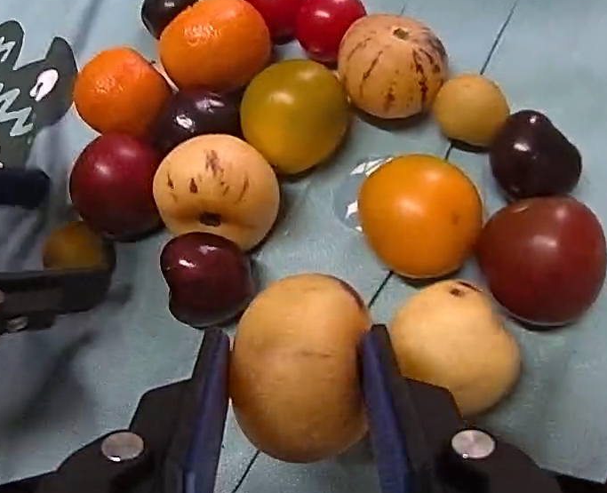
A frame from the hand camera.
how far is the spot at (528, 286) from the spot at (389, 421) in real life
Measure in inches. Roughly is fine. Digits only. 3
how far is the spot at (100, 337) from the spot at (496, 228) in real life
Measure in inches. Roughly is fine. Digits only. 6
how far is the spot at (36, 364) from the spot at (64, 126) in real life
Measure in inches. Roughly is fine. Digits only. 5
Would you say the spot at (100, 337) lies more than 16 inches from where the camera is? No.
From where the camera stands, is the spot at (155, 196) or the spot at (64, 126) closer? spot at (155, 196)
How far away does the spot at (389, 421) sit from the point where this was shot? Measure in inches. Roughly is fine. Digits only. 4
